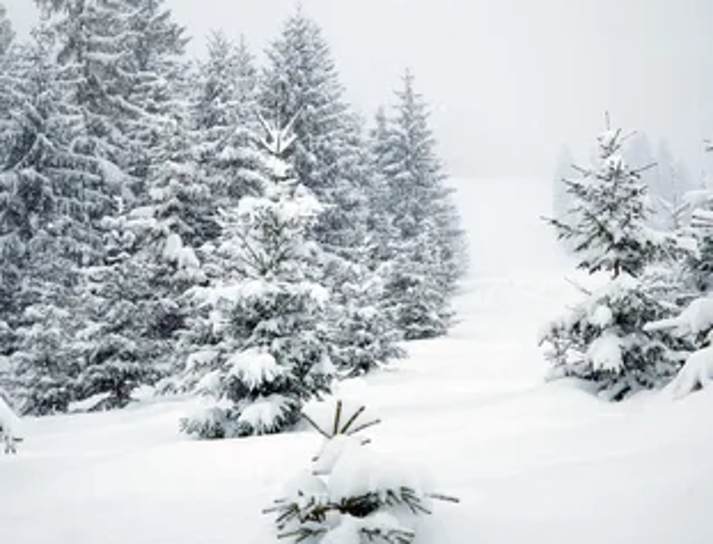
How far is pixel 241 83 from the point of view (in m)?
27.9

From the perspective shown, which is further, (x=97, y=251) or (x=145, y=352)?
(x=97, y=251)

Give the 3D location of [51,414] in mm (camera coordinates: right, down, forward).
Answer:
(-7547, 3423, 17161)

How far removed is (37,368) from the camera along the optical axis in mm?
17719

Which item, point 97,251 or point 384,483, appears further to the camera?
point 97,251

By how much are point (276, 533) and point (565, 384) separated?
7.22m

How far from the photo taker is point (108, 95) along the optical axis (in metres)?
30.2

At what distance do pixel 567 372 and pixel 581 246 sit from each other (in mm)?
2247

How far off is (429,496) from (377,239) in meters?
25.9

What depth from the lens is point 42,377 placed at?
17.4 metres

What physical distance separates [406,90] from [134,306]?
933 inches

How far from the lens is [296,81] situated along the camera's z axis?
26.9 metres

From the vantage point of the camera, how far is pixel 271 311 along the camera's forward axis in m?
10.7

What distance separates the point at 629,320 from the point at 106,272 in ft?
41.2

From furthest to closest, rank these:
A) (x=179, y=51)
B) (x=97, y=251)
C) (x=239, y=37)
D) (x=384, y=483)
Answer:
(x=179, y=51) > (x=239, y=37) > (x=97, y=251) > (x=384, y=483)

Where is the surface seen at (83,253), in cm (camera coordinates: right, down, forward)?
(-1083, -84, 2646)

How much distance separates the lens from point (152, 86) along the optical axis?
2549 centimetres

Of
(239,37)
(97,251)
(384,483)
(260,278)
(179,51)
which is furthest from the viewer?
(179,51)

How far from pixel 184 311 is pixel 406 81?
21943 mm

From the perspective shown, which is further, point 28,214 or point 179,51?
point 179,51

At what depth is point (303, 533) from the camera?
4925 mm

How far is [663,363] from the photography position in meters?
9.90

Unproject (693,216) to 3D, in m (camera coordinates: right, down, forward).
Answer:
(4.66, -0.76, 8.70)
